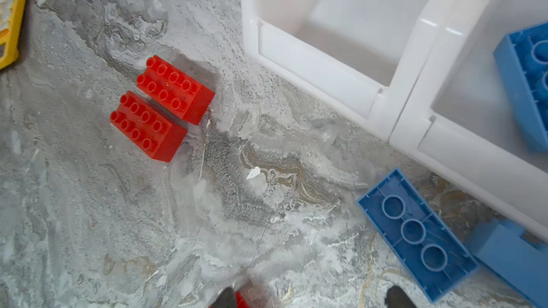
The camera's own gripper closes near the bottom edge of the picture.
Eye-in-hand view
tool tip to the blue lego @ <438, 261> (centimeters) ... 8.6
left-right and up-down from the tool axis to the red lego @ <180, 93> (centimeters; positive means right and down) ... (-10.6, -3.1)
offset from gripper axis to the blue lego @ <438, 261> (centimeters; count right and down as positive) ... (7.2, 2.6)
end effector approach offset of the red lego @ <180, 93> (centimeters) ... 15.4
